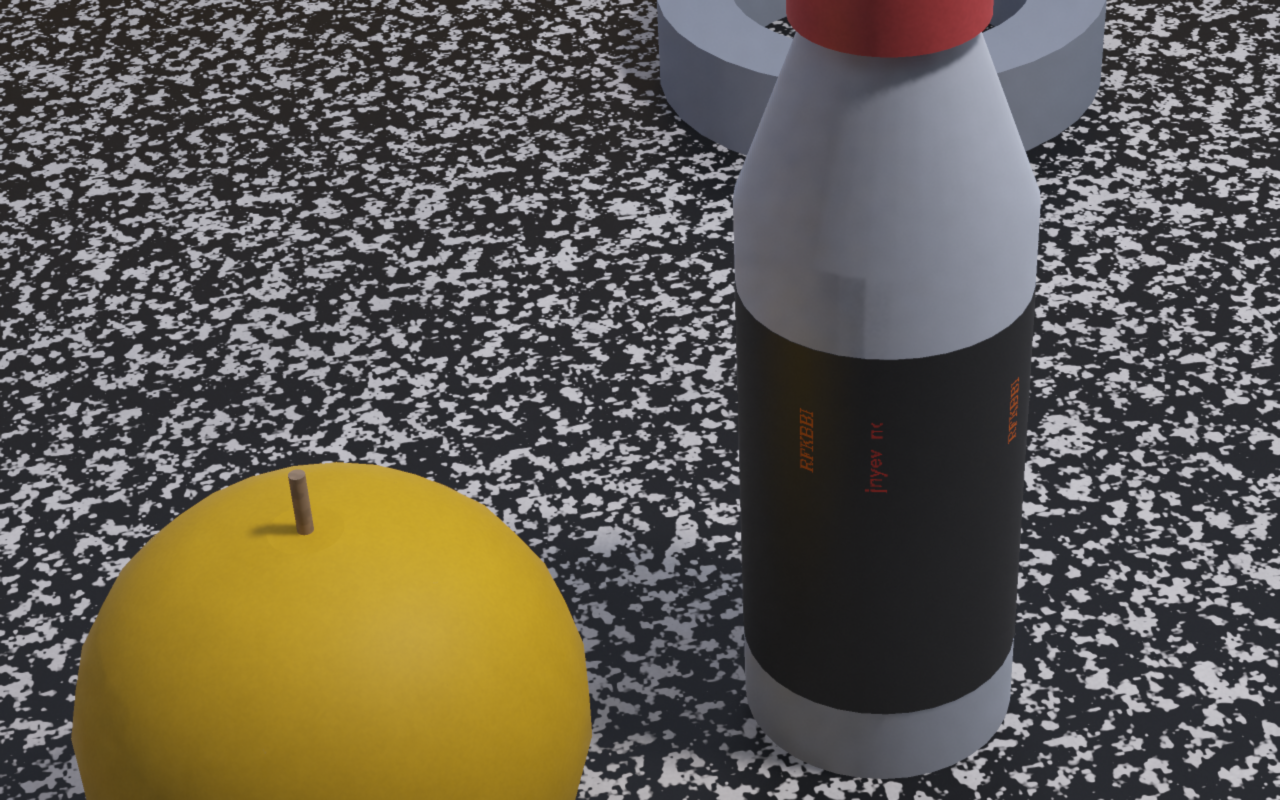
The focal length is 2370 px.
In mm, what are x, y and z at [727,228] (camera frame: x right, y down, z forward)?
(20, -40, 550)

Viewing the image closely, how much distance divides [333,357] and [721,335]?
3.32 inches

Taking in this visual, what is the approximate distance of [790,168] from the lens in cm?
34.7

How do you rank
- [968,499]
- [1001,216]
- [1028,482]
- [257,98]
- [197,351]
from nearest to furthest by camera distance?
[1001,216] → [968,499] → [1028,482] → [197,351] → [257,98]

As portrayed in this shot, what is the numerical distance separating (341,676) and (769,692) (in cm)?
9.9

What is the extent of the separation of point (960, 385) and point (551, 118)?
0.259 metres

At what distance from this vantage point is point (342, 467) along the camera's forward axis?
0.367 metres

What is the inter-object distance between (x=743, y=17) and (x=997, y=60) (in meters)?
0.065

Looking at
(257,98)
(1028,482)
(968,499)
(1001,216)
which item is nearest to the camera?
(1001,216)

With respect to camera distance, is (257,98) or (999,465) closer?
(999,465)

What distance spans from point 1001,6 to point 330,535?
1.093 ft

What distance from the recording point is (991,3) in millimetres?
339

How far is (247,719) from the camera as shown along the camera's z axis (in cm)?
33.0

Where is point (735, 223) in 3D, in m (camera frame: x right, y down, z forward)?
(0.015, -0.027, 0.362)

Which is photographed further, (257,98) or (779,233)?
(257,98)

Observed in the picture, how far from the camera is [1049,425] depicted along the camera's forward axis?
1.582 feet

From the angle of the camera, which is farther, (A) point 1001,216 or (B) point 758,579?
(B) point 758,579

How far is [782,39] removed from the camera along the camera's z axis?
574mm

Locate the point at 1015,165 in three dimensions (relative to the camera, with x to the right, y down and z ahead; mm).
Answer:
(56, -35, 350)

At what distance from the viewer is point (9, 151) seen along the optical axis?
0.596m

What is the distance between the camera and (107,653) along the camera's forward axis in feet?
1.135

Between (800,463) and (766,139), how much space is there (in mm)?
52

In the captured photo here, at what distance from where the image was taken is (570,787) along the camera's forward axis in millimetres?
357
